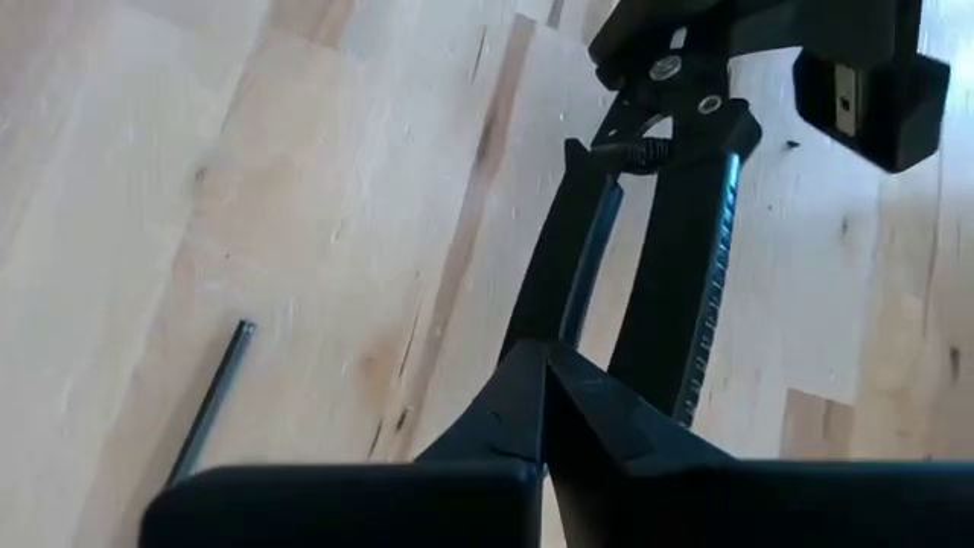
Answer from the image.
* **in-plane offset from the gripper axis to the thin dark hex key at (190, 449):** Left: 108 millimeters; down: 52 millimeters.
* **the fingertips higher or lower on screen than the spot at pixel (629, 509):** Higher.
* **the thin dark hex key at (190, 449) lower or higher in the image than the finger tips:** Lower.
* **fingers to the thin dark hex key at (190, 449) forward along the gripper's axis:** 31 millimeters.
